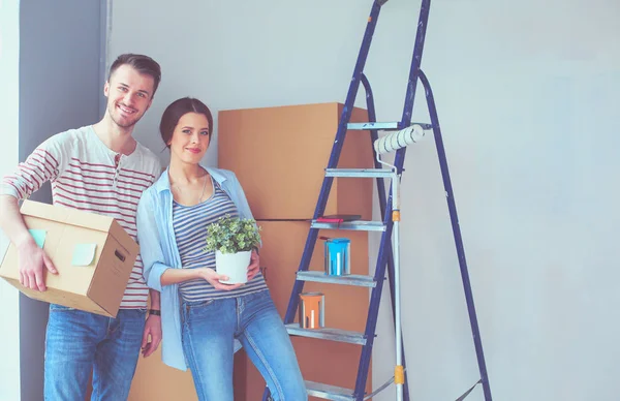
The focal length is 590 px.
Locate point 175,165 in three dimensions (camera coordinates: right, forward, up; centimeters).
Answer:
(-48, 208, 12)

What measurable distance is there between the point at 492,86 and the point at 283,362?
142 cm

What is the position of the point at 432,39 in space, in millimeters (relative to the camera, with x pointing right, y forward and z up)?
(525, 2529, 689)

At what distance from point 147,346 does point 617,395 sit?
177 centimetres

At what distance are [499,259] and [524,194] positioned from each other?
0.94 feet

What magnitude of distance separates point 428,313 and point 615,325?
72 centimetres

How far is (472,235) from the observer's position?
2480 millimetres

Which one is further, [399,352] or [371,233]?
[371,233]

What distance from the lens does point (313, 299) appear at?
2096 mm

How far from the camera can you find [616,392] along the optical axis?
226cm

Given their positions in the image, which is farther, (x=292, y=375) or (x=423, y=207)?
(x=423, y=207)

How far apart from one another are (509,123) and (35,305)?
2088mm

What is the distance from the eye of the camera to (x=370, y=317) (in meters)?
2.02

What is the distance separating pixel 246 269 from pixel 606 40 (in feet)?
5.34

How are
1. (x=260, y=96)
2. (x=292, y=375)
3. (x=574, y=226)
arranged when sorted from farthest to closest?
(x=260, y=96)
(x=574, y=226)
(x=292, y=375)

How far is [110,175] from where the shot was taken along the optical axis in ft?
6.23

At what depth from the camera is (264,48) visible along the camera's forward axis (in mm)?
2893

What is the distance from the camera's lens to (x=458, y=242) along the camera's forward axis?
7.57ft

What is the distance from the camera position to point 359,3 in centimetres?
267

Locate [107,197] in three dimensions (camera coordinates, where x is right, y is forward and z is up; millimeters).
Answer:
(-644, 1882, 8)

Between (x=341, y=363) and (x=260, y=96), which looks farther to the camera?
(x=260, y=96)

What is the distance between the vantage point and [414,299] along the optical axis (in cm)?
258

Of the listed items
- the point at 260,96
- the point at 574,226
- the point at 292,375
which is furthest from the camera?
the point at 260,96
